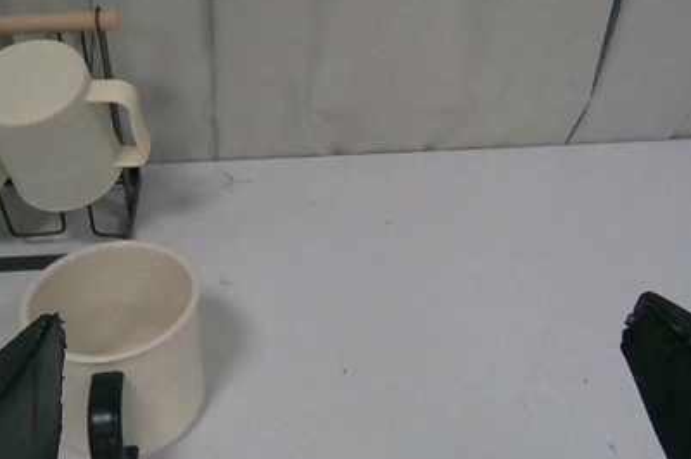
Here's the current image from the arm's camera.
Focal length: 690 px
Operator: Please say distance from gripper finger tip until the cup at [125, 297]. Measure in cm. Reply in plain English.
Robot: Approximately 33.7 cm.
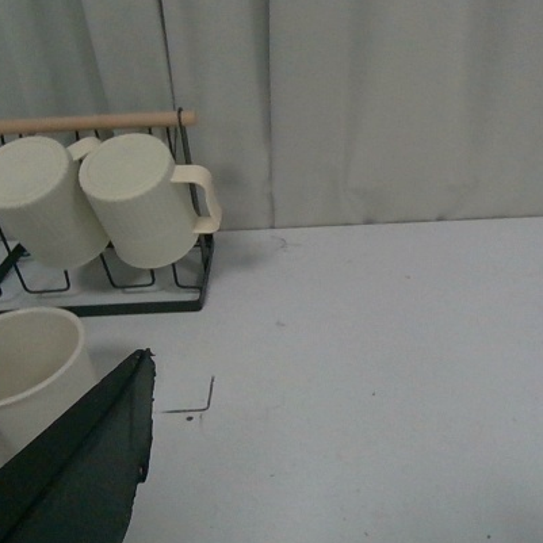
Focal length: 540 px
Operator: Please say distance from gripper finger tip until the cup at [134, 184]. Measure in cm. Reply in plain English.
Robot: Approximately 35.5 cm.
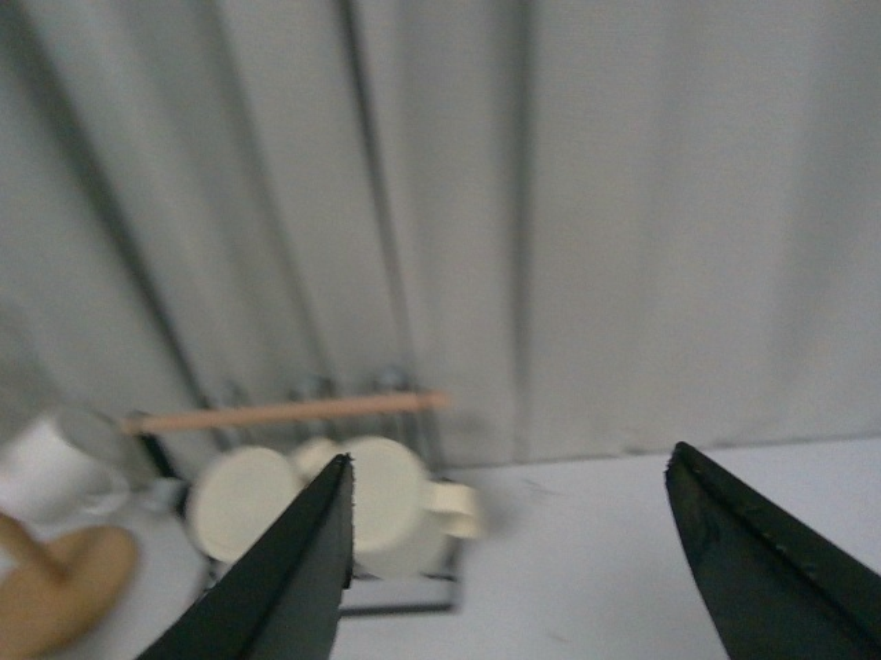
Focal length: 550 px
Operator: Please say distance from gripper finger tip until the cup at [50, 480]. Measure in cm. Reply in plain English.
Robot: Approximately 44.4 cm.
